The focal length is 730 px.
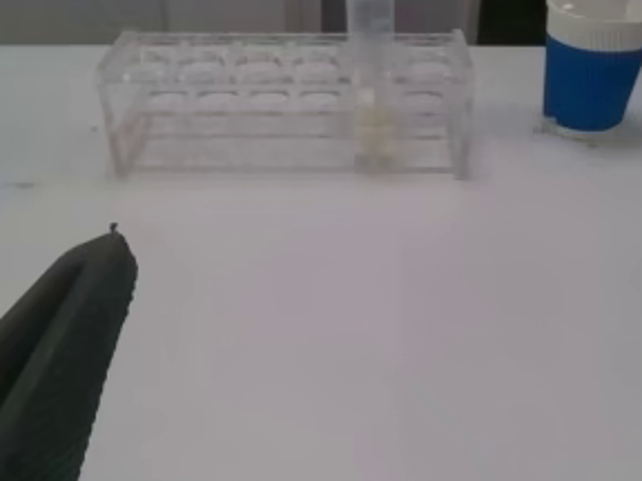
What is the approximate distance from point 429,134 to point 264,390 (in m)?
0.248

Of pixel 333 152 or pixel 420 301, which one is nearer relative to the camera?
pixel 420 301

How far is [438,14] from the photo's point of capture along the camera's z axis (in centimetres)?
126.2

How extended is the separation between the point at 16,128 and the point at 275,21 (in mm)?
682

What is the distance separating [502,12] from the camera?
2.683 meters

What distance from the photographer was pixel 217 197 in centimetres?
47.5

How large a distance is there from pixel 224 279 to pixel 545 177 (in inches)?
9.01

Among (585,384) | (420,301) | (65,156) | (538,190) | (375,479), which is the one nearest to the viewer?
(375,479)

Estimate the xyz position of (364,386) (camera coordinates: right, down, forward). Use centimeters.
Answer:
(2.1, 6.9, 33.5)

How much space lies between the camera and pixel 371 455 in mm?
303

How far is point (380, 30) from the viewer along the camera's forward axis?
0.475 metres

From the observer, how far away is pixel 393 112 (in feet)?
1.558

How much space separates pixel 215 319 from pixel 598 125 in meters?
0.322

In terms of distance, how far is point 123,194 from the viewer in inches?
18.95

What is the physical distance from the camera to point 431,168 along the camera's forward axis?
19.56 inches

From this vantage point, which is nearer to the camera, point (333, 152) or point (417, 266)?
point (417, 266)

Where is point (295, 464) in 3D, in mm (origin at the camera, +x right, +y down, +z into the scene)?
(-11, 95, 301)

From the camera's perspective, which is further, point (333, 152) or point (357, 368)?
point (333, 152)

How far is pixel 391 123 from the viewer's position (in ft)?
1.574

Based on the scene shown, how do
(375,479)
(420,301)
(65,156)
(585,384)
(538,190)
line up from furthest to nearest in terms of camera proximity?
(65,156)
(538,190)
(420,301)
(585,384)
(375,479)

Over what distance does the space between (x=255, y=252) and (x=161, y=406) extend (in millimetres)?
122

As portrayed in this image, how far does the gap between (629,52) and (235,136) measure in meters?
0.275

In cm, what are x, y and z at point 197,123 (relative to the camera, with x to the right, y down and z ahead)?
(-8.6, -8.1, 52.1)
